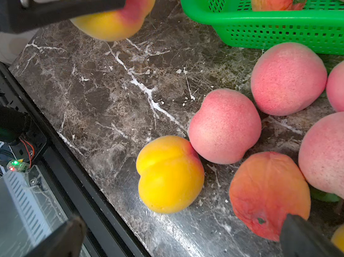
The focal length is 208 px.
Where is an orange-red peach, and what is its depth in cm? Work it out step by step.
Position in the image: (269, 194)
Edge pixels: (237, 218), (300, 171)
Apparent size = sqrt((300 - 237)**2 + (218 - 171)**2) = 79 px
Physical size ~ 7.0 cm
Depth = focal length * physical size / apparent size = 208 * 7.0 / 79 = 18.4 cm
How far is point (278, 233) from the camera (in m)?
0.178
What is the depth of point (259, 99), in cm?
23.8
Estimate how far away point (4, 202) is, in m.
0.389
